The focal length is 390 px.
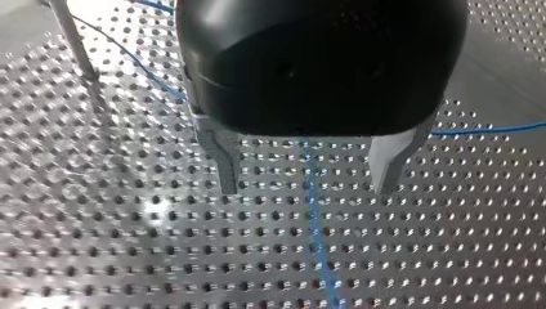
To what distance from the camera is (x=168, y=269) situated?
0.981 feet

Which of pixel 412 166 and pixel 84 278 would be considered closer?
pixel 84 278

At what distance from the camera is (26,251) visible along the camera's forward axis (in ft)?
0.957

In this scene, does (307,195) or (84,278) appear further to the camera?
(307,195)

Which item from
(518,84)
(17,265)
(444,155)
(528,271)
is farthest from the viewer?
(518,84)

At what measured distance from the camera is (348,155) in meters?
0.366

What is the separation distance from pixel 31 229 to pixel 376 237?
0.274 meters

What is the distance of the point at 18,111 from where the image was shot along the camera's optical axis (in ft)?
1.121

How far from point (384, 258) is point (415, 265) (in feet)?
0.087

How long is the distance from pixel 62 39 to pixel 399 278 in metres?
0.382

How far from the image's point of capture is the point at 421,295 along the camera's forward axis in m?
0.315

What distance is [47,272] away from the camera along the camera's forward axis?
0.948 feet

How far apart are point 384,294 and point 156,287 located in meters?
0.177

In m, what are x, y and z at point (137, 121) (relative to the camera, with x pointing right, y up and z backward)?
(-0.126, 0.041, -0.353)

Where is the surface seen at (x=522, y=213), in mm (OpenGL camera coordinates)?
(225, -43, -362)

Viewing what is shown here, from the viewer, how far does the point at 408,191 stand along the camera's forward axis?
357 mm

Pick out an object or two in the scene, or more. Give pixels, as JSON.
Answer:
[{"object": "cable", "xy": [316, 225]}]

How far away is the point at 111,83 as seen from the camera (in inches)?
14.47
